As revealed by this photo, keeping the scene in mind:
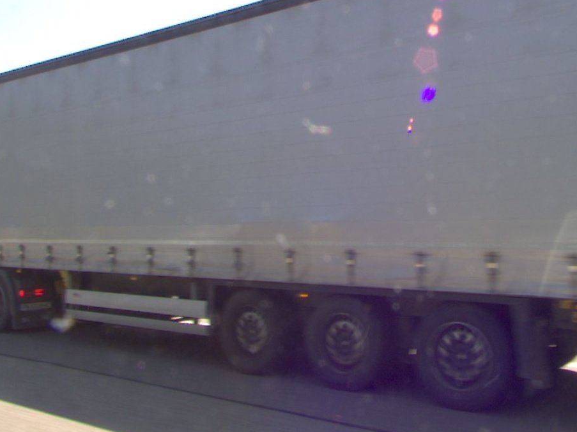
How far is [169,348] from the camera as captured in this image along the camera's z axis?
9.06m

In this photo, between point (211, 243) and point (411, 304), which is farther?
point (211, 243)

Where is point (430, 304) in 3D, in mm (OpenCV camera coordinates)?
(1410, 839, 6041)

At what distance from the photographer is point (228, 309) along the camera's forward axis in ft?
32.0

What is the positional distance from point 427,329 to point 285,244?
1.72 m

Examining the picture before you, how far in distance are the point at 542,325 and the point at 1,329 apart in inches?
344

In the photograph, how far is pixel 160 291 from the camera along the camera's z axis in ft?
29.7

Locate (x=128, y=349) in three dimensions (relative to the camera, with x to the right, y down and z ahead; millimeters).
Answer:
(-2157, 1769, 9005)

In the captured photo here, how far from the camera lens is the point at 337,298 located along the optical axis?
6897 millimetres

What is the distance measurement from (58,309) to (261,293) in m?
4.64

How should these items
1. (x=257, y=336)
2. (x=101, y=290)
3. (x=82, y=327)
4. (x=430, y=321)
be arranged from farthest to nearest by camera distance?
(x=82, y=327), (x=101, y=290), (x=257, y=336), (x=430, y=321)

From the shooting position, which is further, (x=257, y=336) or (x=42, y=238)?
(x=42, y=238)

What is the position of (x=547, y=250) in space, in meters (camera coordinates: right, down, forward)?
(2.07, 0.26, 4.76)

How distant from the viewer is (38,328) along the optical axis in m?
10.4

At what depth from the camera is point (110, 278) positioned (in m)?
9.82

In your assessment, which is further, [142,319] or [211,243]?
[142,319]

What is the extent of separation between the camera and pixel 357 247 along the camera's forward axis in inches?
236

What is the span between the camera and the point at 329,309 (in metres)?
6.95

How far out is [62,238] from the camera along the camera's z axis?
9667mm

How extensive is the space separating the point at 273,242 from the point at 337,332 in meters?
1.18

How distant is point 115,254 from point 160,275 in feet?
3.18

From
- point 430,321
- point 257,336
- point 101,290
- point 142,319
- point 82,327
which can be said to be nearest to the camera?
point 430,321

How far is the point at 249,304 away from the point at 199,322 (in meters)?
2.24
